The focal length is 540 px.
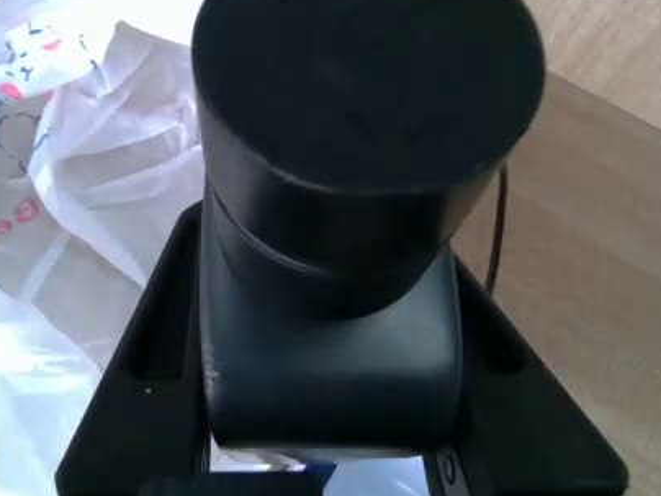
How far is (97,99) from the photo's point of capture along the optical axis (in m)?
0.310

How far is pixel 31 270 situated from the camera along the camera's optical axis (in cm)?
29.5

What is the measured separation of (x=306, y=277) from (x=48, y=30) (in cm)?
27.6

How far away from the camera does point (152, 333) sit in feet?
0.284

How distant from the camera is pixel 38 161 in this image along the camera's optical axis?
289mm

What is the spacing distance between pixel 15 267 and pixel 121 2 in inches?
6.47

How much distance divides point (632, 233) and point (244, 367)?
0.382 meters

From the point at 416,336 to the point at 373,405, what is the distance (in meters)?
0.011

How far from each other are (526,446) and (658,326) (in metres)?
0.337

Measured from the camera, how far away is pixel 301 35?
0.049 m

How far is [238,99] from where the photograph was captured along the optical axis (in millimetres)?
46

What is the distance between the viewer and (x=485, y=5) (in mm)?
53

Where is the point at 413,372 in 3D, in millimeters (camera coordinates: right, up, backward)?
(11, -17, -75)

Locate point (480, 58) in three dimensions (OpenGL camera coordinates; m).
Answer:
(0.013, 0.017, -0.051)

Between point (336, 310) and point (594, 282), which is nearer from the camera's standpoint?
point (336, 310)

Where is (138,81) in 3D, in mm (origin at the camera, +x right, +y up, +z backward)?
(-124, 108, -329)

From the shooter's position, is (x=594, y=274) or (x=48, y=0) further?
(x=594, y=274)

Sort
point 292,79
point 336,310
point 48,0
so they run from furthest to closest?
point 48,0, point 336,310, point 292,79

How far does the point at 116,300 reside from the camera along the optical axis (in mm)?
299

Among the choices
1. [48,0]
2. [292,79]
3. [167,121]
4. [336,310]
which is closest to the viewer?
[292,79]

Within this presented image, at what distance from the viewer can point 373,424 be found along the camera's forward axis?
2.99 inches

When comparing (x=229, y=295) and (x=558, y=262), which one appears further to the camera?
(x=558, y=262)

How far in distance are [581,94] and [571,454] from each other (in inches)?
15.86
